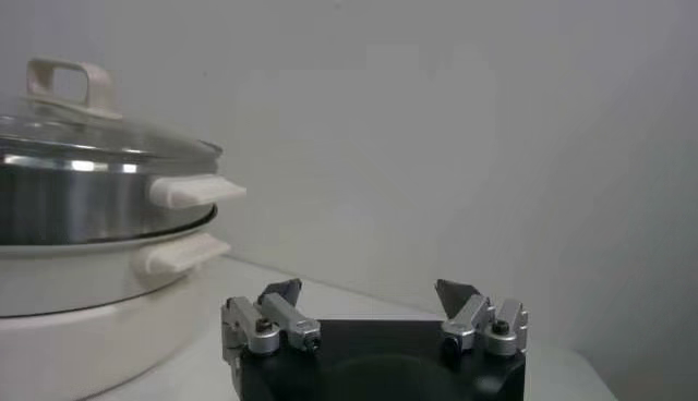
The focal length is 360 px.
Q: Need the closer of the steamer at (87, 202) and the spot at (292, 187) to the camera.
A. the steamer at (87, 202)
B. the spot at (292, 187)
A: A.
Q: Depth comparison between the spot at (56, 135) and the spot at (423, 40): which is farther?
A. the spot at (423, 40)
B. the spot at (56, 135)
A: A.
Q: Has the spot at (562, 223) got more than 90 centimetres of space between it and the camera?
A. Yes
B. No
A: B.
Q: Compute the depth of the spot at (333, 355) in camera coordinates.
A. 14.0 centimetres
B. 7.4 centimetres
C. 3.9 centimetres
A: A.
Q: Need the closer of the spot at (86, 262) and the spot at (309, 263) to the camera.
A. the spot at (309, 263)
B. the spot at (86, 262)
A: B.
